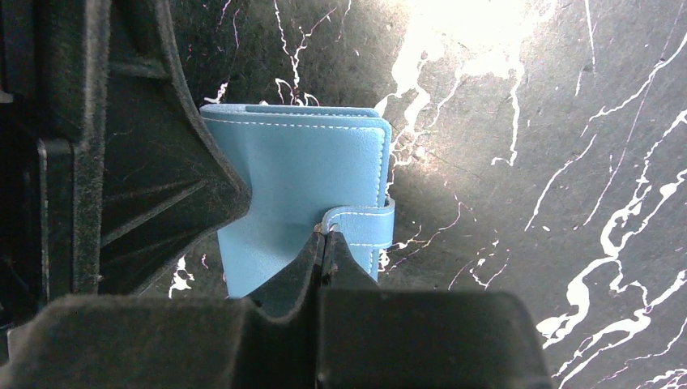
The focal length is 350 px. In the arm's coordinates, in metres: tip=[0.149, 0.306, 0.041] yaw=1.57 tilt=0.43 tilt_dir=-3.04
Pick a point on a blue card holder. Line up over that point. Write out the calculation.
Blue card holder: pixel (306, 153)
Going straight down, the gripper lands at: (329, 209)
Error right in the picture ≈ -0.008 m
Error up in the picture ≈ 0.035 m
Picture right, in the arm's axes = (cos(yaw), sin(yaw)) = (cos(1.57), sin(1.57)) = (0.001, 1.000)
Picture up, in the arm's axes = (-sin(yaw), cos(yaw)) = (-1.000, 0.001)
Move = error right × picture right + error up × picture up = -0.008 × (0.001, 1.000) + 0.035 × (-1.000, 0.001) = (-0.035, -0.008) m
Target = tip + move = (0.149, 0.306) + (-0.035, -0.008) = (0.114, 0.298) m
Distance to move = √((-0.035)² + (-0.008)²) = 0.036 m
Lined up to begin with (within 0.02 m)? 0.036 ≥ 0.02, so no
